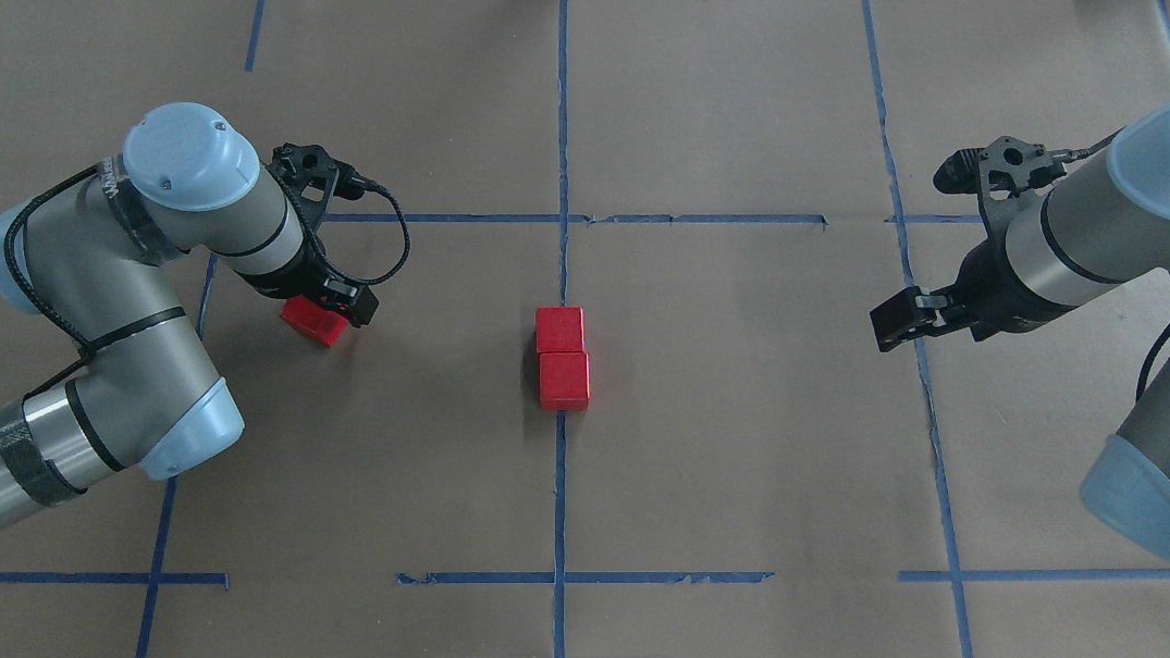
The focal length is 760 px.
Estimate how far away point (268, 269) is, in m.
0.646
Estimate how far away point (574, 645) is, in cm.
73.4
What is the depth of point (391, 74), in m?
0.972
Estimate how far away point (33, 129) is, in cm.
93.3
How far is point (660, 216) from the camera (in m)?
0.899
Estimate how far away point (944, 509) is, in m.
0.788
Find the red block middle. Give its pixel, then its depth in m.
(558, 327), 0.794 m
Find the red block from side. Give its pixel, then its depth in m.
(564, 376), 0.779 m
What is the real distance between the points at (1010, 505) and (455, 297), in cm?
63.0
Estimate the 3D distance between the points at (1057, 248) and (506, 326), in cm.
53.7
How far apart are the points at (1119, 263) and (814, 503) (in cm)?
41.0
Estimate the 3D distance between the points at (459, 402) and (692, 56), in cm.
53.3
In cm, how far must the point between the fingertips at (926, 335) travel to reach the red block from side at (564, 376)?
34.5
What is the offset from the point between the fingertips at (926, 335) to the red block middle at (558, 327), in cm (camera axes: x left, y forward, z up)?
33.7, 10.4, 0.4
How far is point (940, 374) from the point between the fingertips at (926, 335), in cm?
16.5
